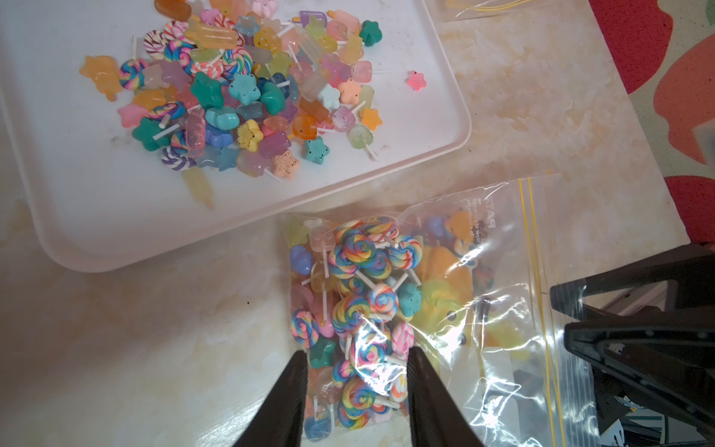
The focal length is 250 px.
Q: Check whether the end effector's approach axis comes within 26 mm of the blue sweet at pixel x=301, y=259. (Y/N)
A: N
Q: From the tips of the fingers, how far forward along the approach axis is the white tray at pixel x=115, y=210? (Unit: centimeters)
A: 10.7 cm ahead.
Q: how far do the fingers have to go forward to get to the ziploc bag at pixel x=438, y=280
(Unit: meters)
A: Around 0.094 m forward.
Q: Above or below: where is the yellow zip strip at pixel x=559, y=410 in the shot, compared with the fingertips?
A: The yellow zip strip at pixel x=559, y=410 appears below the fingertips in the shot.
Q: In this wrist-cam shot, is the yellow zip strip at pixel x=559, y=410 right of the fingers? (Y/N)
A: Y
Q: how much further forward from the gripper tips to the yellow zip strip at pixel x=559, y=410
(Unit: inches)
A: Still 1.4 in.
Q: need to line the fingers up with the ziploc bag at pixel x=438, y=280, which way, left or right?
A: It's right for the ziploc bag at pixel x=438, y=280.
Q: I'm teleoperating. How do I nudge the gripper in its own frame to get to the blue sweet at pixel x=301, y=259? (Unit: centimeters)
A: The gripper should go 3.9 cm left, 2.4 cm down and 9.5 cm forward.
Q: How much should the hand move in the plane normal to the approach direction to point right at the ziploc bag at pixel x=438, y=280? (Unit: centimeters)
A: Go 6.7 cm right and 4.2 cm down.
